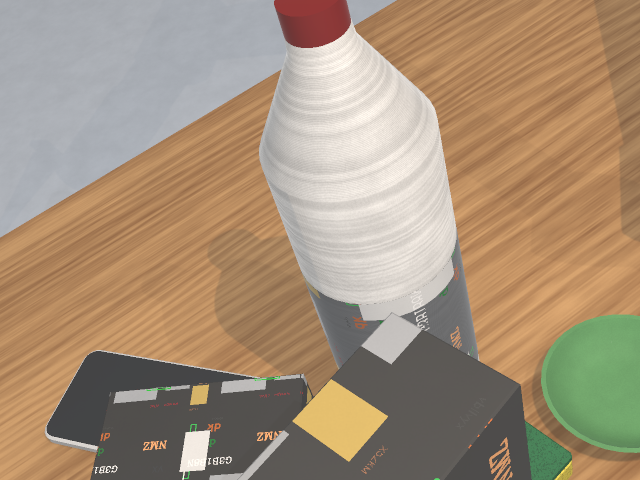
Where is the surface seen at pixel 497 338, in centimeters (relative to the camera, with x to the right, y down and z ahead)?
(12.2, 6.8, 61.2)

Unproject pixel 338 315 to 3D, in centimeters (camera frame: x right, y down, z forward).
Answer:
(1.0, 4.0, 47.7)

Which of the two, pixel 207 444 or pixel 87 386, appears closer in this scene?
pixel 207 444

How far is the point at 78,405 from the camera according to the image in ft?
2.119

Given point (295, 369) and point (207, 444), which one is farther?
point (295, 369)

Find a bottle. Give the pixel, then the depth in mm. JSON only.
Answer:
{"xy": [362, 185], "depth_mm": 399}

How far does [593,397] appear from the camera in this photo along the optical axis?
56.2cm

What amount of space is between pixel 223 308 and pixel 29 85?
201.7 cm

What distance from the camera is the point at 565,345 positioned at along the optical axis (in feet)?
1.887

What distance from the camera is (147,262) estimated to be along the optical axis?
740 mm

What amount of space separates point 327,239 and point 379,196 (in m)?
0.038

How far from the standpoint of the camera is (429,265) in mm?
451

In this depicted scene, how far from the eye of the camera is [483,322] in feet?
2.046

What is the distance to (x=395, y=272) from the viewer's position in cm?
44.2

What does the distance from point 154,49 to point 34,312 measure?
185.5 centimetres

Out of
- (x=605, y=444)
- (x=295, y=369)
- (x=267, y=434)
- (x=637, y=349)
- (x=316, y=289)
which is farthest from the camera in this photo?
(x=295, y=369)

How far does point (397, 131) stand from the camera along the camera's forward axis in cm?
39.9

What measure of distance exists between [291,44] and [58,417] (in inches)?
14.94
